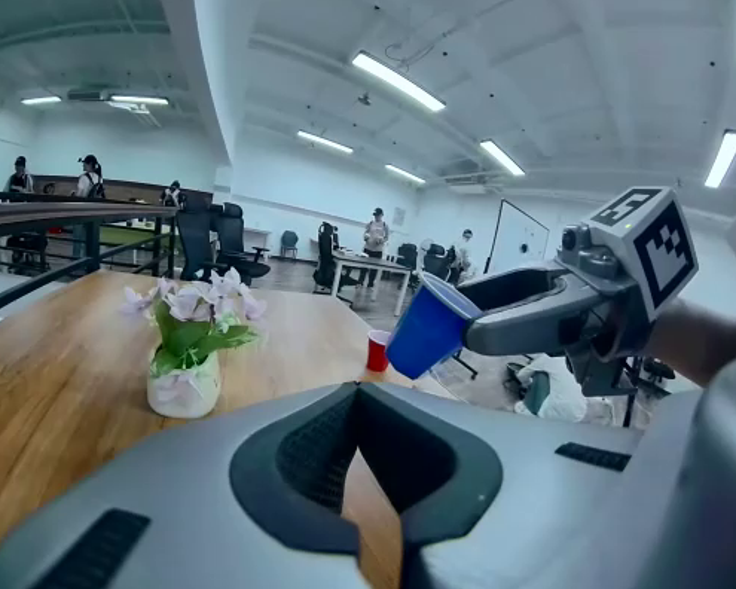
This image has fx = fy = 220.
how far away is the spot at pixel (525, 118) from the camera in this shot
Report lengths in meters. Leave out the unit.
2.65
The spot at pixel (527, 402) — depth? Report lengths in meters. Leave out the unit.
1.62
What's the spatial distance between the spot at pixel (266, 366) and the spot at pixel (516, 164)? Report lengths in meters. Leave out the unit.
4.46
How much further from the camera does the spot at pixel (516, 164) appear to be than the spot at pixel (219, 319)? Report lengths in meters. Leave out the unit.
2.83
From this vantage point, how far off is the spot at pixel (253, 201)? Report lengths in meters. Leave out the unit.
4.78
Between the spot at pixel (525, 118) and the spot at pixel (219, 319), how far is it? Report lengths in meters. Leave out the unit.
4.69
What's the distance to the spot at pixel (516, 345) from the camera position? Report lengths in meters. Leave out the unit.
0.13
